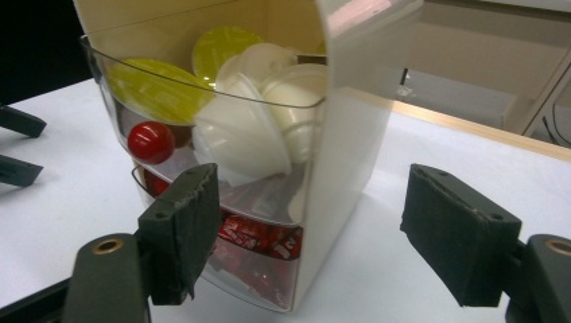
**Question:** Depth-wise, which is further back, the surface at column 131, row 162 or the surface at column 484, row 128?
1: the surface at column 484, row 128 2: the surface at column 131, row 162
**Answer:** 1

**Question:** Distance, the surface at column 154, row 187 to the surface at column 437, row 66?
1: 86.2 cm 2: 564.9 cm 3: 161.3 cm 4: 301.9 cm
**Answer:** 3

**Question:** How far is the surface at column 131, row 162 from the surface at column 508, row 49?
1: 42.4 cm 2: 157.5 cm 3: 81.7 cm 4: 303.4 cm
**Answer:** 2

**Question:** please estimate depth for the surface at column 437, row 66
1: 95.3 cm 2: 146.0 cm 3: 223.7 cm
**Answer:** 2

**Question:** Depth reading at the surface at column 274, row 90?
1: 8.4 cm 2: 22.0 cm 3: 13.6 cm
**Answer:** 3

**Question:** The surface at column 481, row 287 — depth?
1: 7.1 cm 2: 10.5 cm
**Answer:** 1

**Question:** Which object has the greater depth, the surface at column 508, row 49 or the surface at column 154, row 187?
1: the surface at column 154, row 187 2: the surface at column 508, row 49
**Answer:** 2

